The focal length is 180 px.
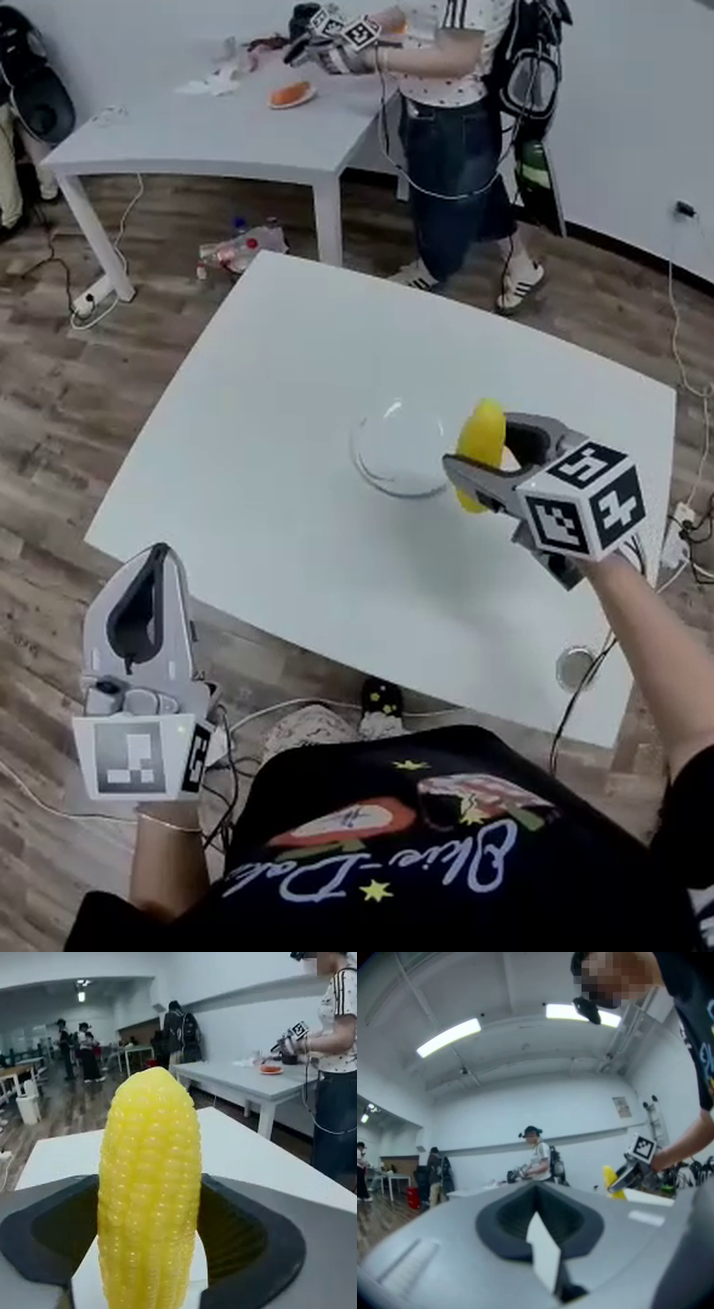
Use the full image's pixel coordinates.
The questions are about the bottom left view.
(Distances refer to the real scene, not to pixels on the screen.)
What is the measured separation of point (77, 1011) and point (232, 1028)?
5.073 metres

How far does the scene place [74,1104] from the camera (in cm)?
276.4

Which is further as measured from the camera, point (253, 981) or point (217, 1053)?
point (217, 1053)

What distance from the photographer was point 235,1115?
7.527ft

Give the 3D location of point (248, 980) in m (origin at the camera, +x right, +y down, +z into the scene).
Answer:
(0.784, -1.466, 1.451)

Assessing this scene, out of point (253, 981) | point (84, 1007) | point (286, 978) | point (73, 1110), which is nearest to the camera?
point (286, 978)

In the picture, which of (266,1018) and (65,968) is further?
(65,968)

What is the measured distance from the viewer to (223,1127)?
1.865ft

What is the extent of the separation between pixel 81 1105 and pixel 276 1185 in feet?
9.815

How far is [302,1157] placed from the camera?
1602 millimetres

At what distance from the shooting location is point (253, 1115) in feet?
7.391

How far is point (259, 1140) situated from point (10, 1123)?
118.21 inches

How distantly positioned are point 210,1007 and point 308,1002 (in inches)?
51.63

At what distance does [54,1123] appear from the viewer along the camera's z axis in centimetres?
214.9

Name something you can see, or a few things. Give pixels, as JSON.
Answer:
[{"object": "corn cob", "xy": [150, 1185]}]

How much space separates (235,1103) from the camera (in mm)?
2493

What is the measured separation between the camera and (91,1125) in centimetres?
219.2

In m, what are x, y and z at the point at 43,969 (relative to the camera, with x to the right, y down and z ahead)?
(-2.145, -2.487, 1.704)
